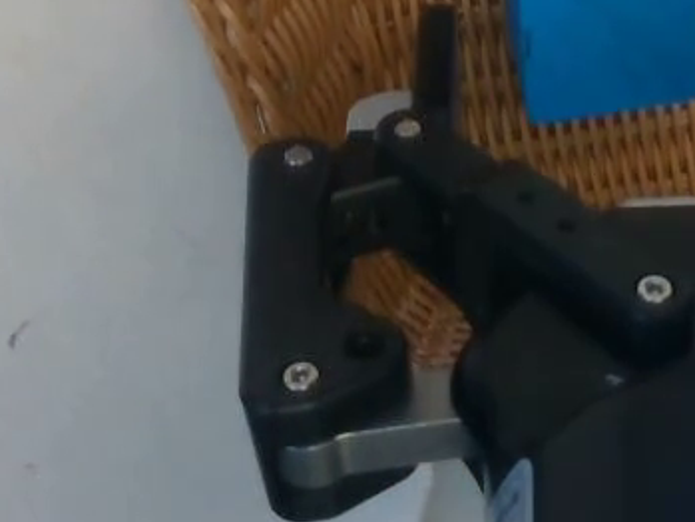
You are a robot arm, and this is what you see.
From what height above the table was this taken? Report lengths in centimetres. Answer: 34.9
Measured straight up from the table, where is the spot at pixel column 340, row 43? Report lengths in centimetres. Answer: 2.3
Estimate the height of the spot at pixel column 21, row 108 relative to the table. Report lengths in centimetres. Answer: 0.0
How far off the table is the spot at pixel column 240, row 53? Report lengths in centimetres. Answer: 6.2
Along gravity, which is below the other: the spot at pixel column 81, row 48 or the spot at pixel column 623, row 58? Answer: spot at pixel column 81, row 48
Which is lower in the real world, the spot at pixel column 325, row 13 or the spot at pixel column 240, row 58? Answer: spot at pixel column 325, row 13
